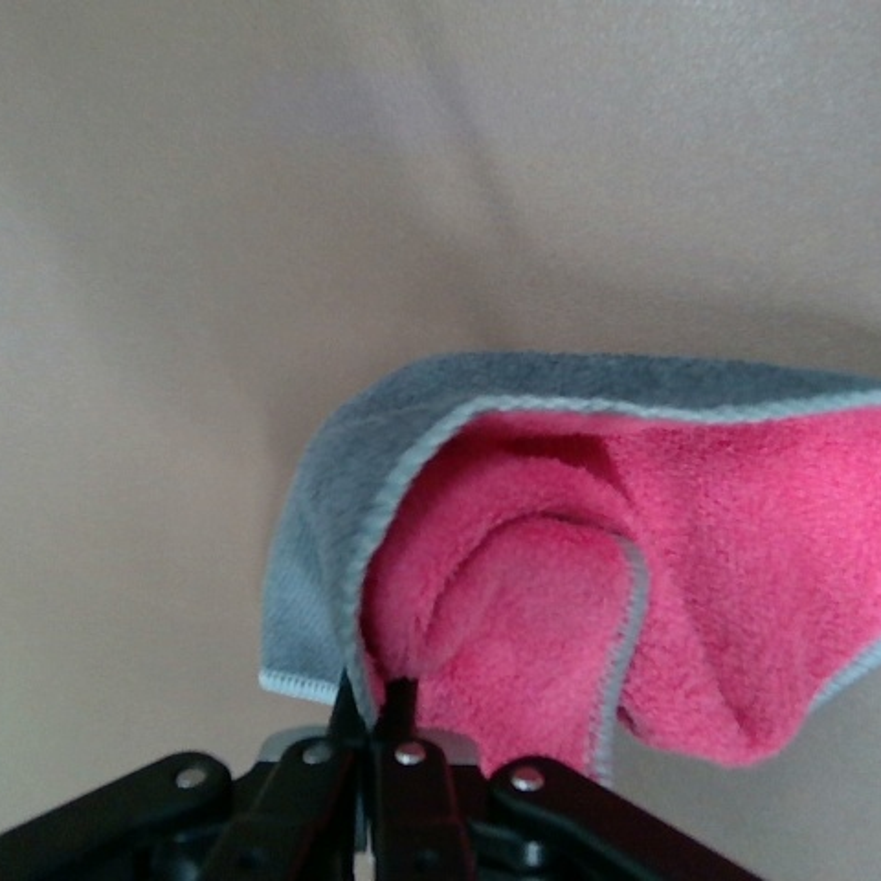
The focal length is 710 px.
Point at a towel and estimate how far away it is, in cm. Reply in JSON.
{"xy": [670, 549], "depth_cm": 16.9}
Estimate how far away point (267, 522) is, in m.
0.209
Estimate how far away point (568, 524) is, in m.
0.167
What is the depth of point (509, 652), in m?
0.164
